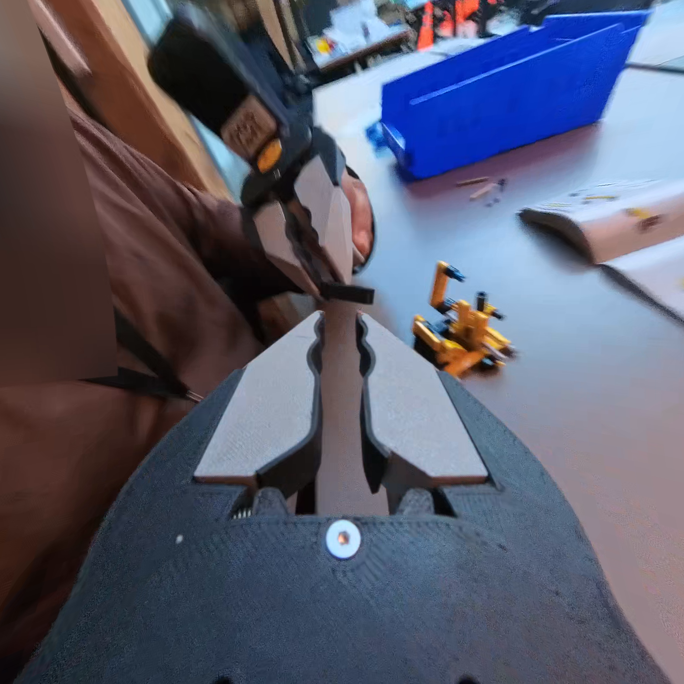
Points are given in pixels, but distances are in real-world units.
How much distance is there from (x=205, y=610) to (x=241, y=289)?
1.463 feet

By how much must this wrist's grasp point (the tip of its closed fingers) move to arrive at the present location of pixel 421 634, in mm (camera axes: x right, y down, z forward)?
(12, 55, -113)

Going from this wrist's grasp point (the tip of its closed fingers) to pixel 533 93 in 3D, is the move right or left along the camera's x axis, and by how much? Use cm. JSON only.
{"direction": "right", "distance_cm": 24.9}

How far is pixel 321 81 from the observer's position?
2841 mm

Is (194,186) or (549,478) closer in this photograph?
(549,478)

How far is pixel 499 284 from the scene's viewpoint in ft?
0.870

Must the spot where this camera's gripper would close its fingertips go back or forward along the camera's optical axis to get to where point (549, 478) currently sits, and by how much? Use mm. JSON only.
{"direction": "back", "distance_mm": 89}

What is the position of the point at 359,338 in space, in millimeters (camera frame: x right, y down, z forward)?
(8, -1, 124)

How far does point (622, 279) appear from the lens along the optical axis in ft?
0.757

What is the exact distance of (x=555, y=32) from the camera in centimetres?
45.3

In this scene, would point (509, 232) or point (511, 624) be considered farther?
point (509, 232)

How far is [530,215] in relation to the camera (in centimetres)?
30.5

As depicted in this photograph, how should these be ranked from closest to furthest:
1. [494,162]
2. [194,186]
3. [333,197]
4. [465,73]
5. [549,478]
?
[549,478]
[333,197]
[494,162]
[465,73]
[194,186]

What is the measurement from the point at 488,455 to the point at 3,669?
0.325 metres

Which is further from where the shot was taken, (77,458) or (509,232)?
(509,232)

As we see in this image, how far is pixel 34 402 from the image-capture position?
0.184m

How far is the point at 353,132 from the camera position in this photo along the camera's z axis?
754 millimetres

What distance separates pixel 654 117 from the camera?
375mm

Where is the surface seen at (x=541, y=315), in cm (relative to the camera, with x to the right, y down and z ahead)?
(16.1, -2.2, 23.2)

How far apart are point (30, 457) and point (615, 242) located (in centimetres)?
45.3

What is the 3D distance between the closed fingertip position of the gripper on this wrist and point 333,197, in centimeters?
7.5

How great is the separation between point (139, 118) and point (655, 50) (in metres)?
1.112

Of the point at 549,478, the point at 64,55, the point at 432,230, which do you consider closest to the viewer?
the point at 549,478

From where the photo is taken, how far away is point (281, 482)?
6.8cm

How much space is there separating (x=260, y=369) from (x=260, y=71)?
3.602 m

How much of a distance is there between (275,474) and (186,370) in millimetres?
257

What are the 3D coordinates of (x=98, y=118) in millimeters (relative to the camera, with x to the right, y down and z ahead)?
(-603, -553, 711)
